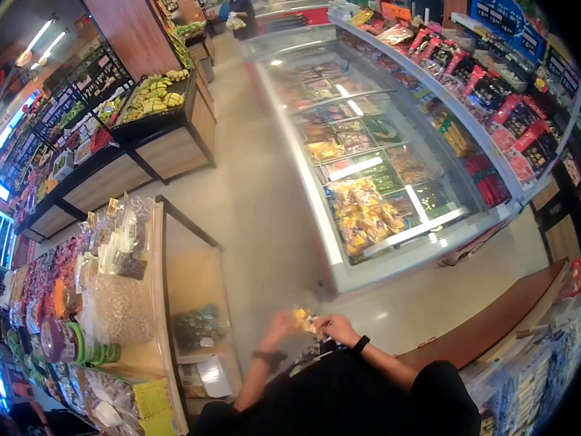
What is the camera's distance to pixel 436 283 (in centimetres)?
153.9

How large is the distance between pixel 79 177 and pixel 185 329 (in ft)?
6.502

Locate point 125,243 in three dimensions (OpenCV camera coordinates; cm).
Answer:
(-69.8, 11.0, 75.5)

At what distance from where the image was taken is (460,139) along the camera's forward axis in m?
0.748

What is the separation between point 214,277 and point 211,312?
279 mm

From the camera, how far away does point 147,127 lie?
148.2 centimetres

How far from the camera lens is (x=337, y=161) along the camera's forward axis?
43.94 inches

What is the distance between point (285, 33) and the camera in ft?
5.954

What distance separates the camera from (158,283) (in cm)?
79.3

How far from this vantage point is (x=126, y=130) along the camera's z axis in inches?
54.64

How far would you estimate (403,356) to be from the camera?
113.4cm

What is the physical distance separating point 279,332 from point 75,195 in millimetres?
2814

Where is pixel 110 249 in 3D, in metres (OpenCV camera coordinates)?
(-0.783, 0.139, 0.732)

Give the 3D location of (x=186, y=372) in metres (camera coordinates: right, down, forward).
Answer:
(-0.622, 0.964, 1.027)

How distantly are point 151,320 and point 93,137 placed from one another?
6.584ft

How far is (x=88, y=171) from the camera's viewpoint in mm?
1571

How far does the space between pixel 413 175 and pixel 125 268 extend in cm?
143.0
